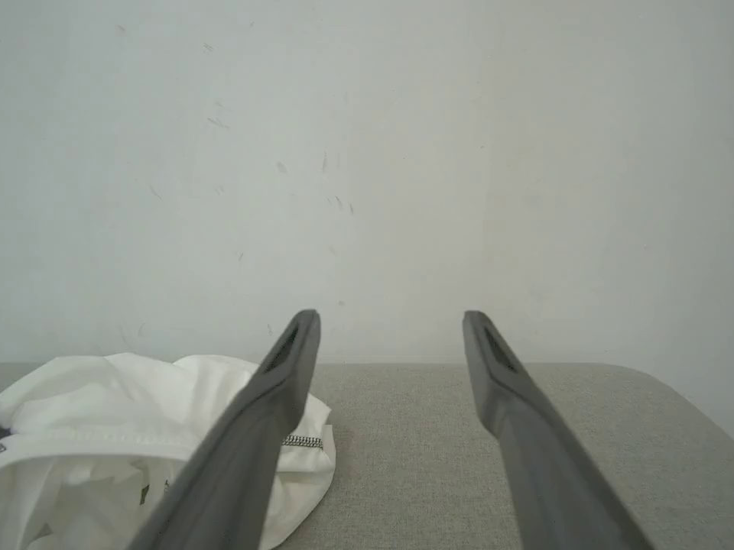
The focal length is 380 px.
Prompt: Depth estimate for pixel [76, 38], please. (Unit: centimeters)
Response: Maybe 52.5 cm.

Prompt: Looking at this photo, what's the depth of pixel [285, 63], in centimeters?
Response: Looks like 50.1 cm.

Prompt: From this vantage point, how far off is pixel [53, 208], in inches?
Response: 24.0 in, roughly.

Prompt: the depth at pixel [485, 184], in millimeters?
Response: Maybe 516 mm.

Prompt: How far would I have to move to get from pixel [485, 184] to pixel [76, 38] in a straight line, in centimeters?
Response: Roughly 60.1 cm.

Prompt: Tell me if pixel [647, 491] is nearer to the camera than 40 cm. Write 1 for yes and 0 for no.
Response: 1

